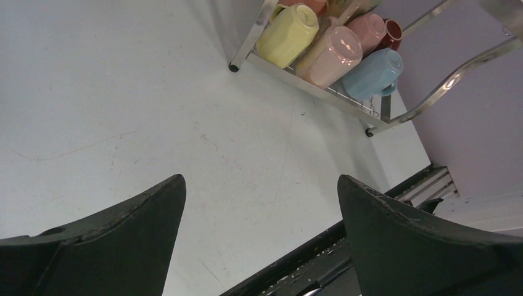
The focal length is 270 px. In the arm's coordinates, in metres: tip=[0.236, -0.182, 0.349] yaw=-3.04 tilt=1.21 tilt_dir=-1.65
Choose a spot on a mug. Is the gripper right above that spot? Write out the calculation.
Mug: at (335, 55)
Going straight down, the gripper lands at: (178, 213)
Gap right in the picture ≈ 0.226 m
Gap up in the picture ≈ 0.268 m
Picture right, in the arm's axes = (cos(yaw), sin(yaw)) = (cos(-3.04), sin(-3.04)) = (-0.995, -0.101)
Picture up, in the arm's axes = (-sin(yaw), cos(yaw)) = (0.101, -0.995)
Move = gap right × picture right + gap up × picture up = 0.226 × (-0.995, -0.101) + 0.268 × (0.101, -0.995) = (-0.198, -0.289) m
New position = tip + move = (0.236, -0.182) + (-0.198, -0.289) = (0.038, -0.471) m
Length of the move = √((-0.198)² + (-0.289)²) = 0.350 m
Lined up (within 0.02 m)? 0.350 ≥ 0.02, so no
